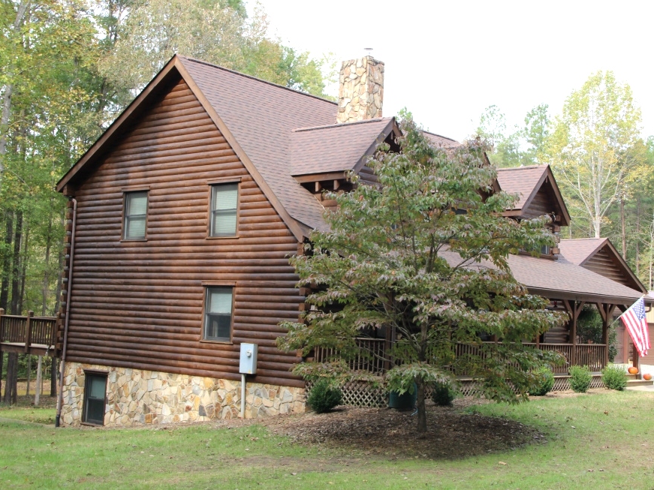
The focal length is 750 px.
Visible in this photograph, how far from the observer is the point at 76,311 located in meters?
21.3

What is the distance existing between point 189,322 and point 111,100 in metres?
22.0

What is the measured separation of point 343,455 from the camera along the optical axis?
12280 millimetres

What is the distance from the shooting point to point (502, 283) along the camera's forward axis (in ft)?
42.2

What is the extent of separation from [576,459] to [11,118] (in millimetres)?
26231

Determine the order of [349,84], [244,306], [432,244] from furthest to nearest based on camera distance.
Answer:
1. [349,84]
2. [244,306]
3. [432,244]

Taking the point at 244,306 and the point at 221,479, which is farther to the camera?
the point at 244,306

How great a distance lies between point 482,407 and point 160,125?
434 inches

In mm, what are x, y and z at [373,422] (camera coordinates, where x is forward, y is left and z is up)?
(14841, -920, -3518)

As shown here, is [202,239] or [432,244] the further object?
[202,239]

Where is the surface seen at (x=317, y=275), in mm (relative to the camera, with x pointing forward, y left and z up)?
(13141, 158, -526)

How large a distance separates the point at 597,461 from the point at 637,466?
60cm

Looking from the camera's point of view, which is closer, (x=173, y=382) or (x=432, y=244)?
(x=432, y=244)

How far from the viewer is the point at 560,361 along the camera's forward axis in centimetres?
1334

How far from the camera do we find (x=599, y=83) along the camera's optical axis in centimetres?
4220

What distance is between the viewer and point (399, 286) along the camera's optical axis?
40.1 feet

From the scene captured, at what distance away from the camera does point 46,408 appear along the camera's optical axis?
31933mm

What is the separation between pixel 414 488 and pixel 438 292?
342 centimetres

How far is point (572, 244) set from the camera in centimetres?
3051

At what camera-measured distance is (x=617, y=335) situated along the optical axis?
35.8 m

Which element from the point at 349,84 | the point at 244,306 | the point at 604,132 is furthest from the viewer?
the point at 604,132

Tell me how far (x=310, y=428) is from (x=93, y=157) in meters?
10.9

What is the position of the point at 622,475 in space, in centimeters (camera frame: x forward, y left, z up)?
(1077, -425, -331)
